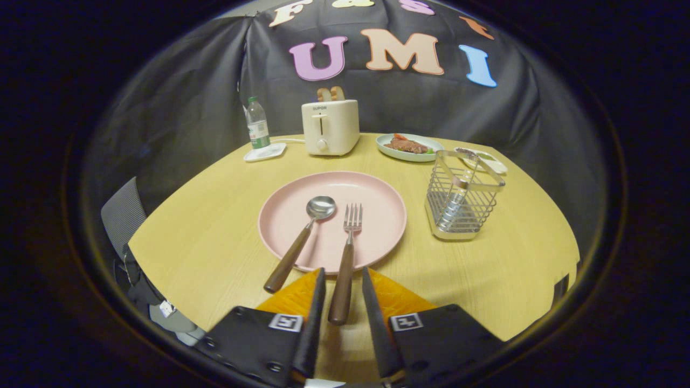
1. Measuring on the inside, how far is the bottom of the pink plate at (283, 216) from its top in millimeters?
Roughly 26 mm
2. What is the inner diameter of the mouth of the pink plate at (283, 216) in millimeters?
Roughly 203 mm
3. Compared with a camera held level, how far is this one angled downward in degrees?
Roughly 38°
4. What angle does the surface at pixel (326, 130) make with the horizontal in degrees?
Roughly 86°
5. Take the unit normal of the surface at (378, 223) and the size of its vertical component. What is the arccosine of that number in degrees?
Roughly 9°
